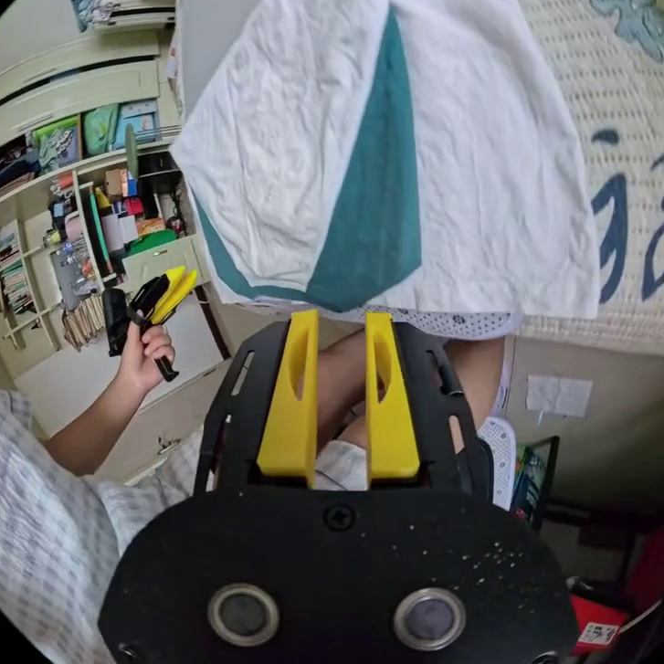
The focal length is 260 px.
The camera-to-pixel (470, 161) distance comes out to 172 mm.
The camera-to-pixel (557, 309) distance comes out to 176 mm.
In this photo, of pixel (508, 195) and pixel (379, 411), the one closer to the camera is pixel (379, 411).
